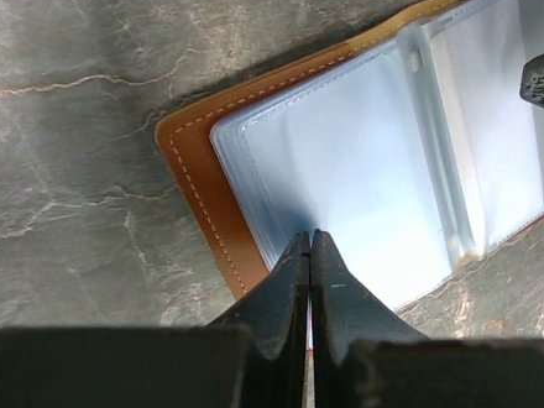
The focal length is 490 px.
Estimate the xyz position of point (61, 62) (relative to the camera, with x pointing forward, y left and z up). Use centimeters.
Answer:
(11.7, 4.9, 3.3)

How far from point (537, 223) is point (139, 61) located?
0.175 metres

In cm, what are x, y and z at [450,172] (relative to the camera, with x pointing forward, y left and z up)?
(16.0, -6.1, 1.1)

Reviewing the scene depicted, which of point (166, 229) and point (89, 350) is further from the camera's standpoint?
point (166, 229)

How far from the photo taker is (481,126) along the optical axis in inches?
6.23

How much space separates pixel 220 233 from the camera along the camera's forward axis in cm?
14.3

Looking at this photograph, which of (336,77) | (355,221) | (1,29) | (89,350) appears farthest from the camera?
(355,221)

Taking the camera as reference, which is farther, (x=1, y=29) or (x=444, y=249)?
(x=444, y=249)

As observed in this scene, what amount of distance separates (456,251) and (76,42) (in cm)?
14.2

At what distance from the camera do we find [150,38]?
0.121 m

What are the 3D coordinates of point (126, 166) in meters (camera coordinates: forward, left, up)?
(0.132, 0.038, 0.010)

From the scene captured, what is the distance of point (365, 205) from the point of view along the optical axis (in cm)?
15.5

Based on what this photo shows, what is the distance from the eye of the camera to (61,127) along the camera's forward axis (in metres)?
0.123

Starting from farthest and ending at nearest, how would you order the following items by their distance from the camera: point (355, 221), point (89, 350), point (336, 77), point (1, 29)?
point (355, 221)
point (336, 77)
point (1, 29)
point (89, 350)

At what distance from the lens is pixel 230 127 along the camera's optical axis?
0.130m

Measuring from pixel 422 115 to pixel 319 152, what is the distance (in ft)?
0.121

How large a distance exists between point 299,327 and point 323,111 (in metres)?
0.075

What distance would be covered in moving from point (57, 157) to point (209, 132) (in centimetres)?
3.8

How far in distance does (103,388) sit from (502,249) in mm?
201

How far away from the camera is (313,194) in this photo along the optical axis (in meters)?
0.146

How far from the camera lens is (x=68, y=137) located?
124 mm

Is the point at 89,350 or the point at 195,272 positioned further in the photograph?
the point at 195,272

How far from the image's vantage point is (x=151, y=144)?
0.132 metres
